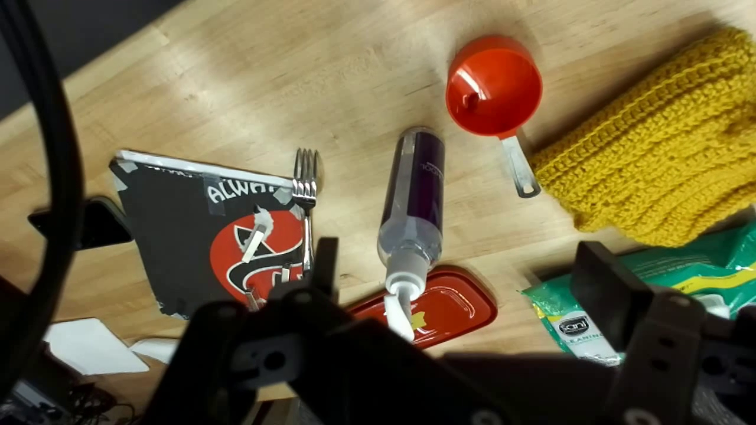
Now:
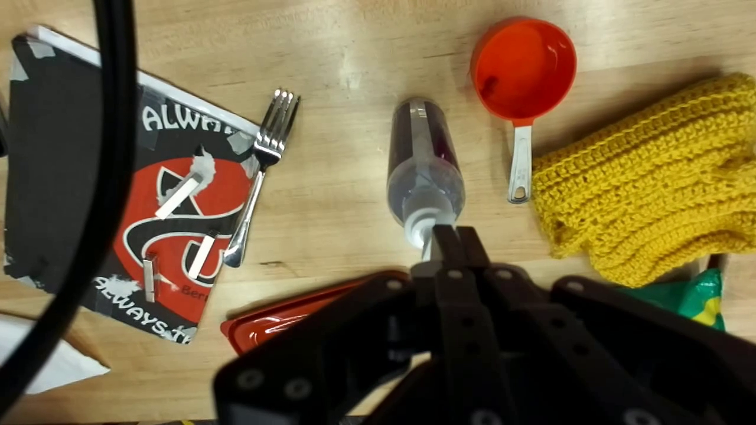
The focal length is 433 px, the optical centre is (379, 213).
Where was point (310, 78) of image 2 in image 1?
[319, 135]
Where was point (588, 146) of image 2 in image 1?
[579, 139]
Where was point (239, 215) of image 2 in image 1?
[302, 247]
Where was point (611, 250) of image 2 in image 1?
[635, 222]
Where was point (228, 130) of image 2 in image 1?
[271, 188]
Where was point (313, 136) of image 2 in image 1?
[338, 177]
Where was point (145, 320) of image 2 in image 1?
hidden
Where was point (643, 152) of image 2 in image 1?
[633, 136]
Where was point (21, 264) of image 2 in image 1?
[169, 305]
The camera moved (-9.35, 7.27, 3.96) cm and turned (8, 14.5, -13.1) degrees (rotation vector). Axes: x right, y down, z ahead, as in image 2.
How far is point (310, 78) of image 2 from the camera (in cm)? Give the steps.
In image 1: (319, 135)
Lens distortion: small
With the camera's turn undone = (319, 135) rotated by (-8, -14.5, 13.1) degrees = (218, 168)
Disparity in x = 218 - 310 = -92 px
Pixels from centre = 218 - 379 = -161 px
Depth = (focal length * move right - pixels from centre * move ahead) / disparity = (433 * (-9.35) - (-161) * 3.96) / (-92) = (-4048.55 - (-637.56)) / (-92) = -3410.99 / (-92) = 37.1 cm
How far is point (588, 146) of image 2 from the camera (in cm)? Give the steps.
In image 1: (579, 139)
Lens distortion: small
With the camera's turn undone = (579, 139) rotated by (-8, -14.5, 13.1) degrees = (461, 235)
Disparity in x = 461 - 588 = -127 px
Pixels from centre = 461 - 379 = 82 px
Depth = (focal length * move right - pixels from centre * move ahead) / disparity = (433 * (-9.35) - 82 * 3.96) / (-127) = (-4048.55 - 324.72) / (-127) = -4373.27 / (-127) = 34.4 cm
